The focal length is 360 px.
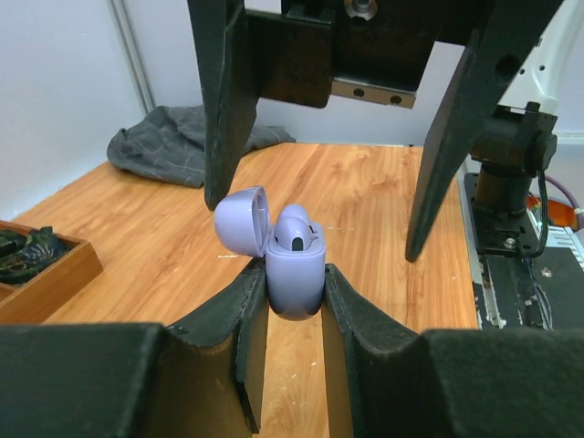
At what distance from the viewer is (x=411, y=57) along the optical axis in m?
0.165

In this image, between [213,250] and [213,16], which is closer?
[213,16]

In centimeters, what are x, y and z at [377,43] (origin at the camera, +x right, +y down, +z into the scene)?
(3.7, -8.2, 16.3)

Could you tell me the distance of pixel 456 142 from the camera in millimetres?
136

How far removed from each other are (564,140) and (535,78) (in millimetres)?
380

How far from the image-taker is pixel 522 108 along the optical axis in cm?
39.1

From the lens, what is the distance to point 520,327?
13.34 inches

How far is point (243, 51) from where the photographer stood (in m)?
0.158

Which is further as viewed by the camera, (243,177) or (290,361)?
(243,177)

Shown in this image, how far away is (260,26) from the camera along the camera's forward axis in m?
0.163

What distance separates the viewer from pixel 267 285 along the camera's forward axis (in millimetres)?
119

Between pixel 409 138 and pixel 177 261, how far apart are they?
563mm

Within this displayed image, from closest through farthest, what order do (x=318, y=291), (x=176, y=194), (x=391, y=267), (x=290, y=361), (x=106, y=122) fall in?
(x=318, y=291)
(x=290, y=361)
(x=391, y=267)
(x=176, y=194)
(x=106, y=122)

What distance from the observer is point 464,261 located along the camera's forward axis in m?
0.420

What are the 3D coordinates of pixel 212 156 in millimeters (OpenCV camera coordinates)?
(-37, -29, 155)

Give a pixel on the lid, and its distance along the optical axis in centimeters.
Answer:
(242,222), 11.3 centimeters

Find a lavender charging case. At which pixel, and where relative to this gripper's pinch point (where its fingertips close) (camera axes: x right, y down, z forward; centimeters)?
(294,269), offset (0.0, -0.4, -3.8)

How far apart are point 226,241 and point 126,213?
526 mm

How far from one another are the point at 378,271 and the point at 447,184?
289 millimetres
